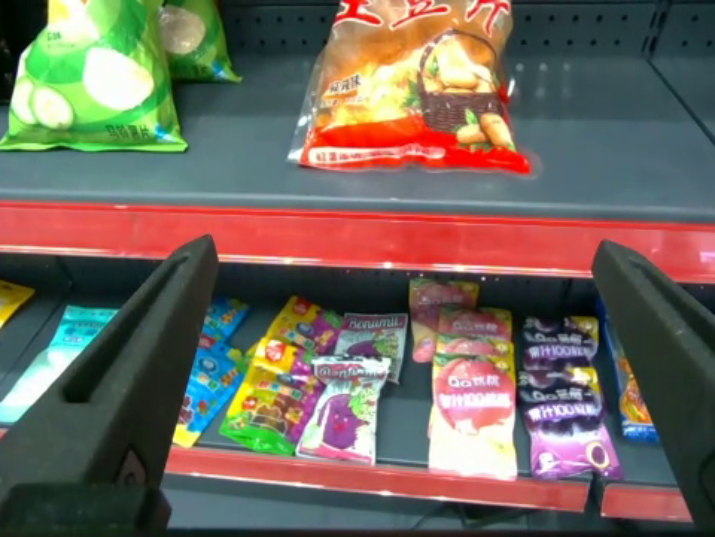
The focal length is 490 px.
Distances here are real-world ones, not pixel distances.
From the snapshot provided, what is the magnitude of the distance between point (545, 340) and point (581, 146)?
39.8cm

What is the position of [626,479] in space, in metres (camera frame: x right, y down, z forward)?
(0.329, 0.258, 0.582)

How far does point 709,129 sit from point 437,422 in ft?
1.438

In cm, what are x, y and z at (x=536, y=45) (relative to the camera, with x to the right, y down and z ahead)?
(19.4, -24.0, 52.4)

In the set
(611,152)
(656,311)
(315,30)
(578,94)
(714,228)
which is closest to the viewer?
(656,311)

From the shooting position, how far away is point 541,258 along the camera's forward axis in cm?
32.9

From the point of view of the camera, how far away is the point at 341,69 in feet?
1.257

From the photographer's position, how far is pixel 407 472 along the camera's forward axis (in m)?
0.607

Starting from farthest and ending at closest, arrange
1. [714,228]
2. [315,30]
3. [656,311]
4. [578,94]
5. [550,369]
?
[550,369], [315,30], [578,94], [714,228], [656,311]

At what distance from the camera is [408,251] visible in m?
0.339

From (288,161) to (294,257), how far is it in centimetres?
8.6

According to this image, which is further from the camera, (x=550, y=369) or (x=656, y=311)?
(x=550, y=369)

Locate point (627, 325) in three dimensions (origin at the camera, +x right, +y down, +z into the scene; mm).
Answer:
(63, 13, 112)

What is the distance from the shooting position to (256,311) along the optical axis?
2.625 ft

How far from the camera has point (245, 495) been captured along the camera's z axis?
832mm

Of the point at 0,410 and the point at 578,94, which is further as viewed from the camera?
the point at 0,410

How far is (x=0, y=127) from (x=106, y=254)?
216mm

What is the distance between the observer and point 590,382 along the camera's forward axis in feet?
2.165

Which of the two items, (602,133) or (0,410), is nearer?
(602,133)

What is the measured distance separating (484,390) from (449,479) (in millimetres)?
122

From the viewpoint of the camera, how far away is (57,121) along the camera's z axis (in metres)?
0.408

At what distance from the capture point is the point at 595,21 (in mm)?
504

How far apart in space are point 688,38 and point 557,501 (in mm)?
549
